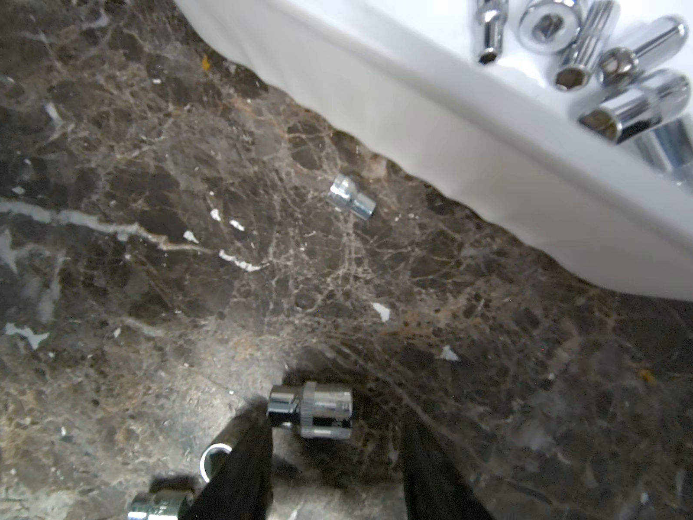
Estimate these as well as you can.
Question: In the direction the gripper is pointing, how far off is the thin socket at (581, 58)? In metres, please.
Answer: 0.060 metres along the approach axis.

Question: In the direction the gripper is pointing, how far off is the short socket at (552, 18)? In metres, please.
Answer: 0.069 metres along the approach axis.

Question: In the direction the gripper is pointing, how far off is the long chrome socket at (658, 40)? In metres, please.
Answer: 0.061 metres along the approach axis.

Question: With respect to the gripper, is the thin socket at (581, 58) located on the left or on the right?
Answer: The thin socket at (581, 58)? right.

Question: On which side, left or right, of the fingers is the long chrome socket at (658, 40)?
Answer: Right!

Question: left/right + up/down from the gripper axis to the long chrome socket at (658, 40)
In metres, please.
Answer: It's 0.111 metres right and 0.108 metres up.

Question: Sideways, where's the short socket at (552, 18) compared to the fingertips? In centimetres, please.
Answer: 7.8 centimetres right, roughly.

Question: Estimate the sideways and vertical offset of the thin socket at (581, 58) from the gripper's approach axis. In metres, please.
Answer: It's 0.086 metres right and 0.103 metres up in the gripper's frame.

